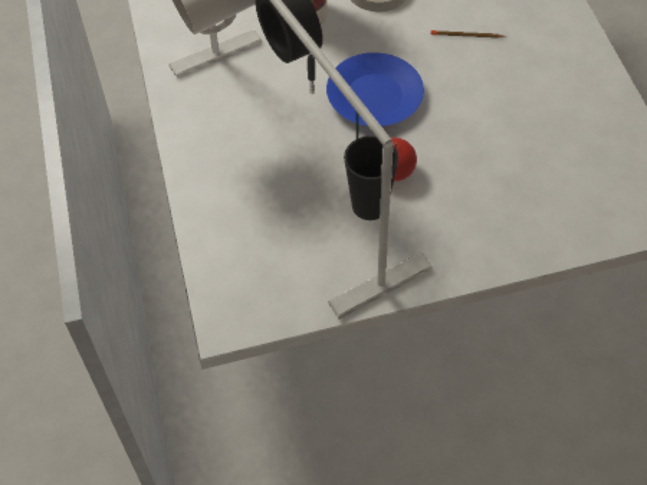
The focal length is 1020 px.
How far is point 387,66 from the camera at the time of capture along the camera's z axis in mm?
1698

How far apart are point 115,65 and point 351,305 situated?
5.036ft

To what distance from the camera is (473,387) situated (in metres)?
2.219

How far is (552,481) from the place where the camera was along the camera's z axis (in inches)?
82.74

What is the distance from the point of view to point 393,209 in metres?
1.554

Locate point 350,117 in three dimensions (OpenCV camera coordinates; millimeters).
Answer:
(43, -202, 1632)

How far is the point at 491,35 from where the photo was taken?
1740 mm

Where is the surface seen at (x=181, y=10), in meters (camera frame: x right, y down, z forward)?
(-0.204, -0.333, 1.465)

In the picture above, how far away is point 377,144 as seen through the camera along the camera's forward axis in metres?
1.296

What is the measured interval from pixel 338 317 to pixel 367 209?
19.8 cm

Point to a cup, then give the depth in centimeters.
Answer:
(367, 164), 132.7 centimeters

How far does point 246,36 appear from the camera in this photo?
174.0 centimetres

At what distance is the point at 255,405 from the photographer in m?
2.213
